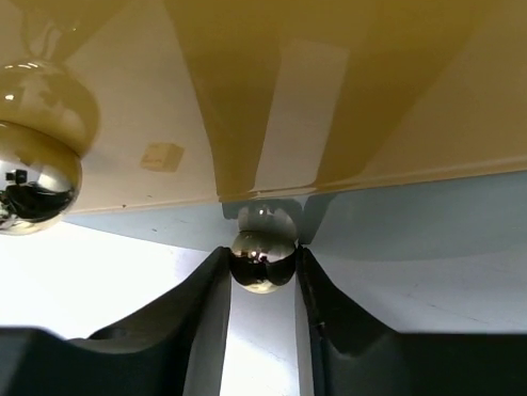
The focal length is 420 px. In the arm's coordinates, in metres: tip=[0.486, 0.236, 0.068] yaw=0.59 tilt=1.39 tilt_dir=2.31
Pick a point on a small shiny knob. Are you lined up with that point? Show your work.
Small shiny knob: pixel (12, 176)
Spot straight below the gripper: (264, 258)
Offset right in the image ≈ 0.011 m (measured parallel to the ground, though from here the point appears left of the landing spot)
Offset up in the image ≈ -0.011 m (measured parallel to the ground, though from here the point appears above the landing spot)
Image right, in the arm's axes = (cos(yaw), sin(yaw)) = (cos(0.59), sin(0.59)) = (0.831, 0.556)
Image up, in the arm's axes = (-sin(yaw), cos(yaw)) = (-0.556, 0.831)
Move = offset right × image right + offset up × image up = 0.011 × (0.831, 0.556) + (-0.011) × (-0.556, 0.831) = (0.015, -0.003) m
Target = tip + move = (0.486, 0.236) + (0.015, -0.003) = (0.501, 0.233) m
Distance to move = √(0.015² + (-0.003)²) = 0.015 m
Lined up (within 0.02 m)? 0.015 < 0.02, so yes
